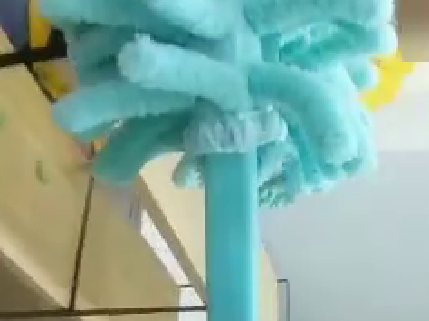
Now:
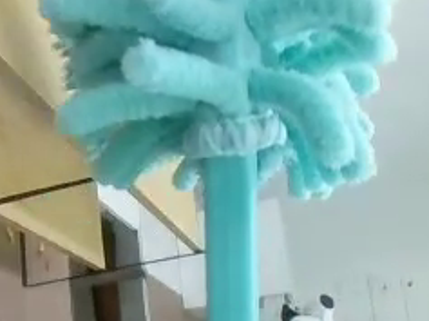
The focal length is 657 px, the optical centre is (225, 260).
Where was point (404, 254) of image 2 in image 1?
out of view
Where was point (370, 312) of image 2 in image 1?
out of view
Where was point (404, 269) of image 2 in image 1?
out of view
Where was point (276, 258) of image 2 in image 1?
out of view
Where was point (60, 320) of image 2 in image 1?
out of view
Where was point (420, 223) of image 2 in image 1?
out of view
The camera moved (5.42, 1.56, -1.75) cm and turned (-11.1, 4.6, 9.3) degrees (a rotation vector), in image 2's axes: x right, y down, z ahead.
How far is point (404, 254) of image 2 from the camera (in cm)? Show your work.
Match in image 1: out of view, so can't triangulate
Depth ≈ 369.9 cm
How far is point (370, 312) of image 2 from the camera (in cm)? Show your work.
Match in image 1: out of view, so can't triangulate
Depth ≈ 369.5 cm
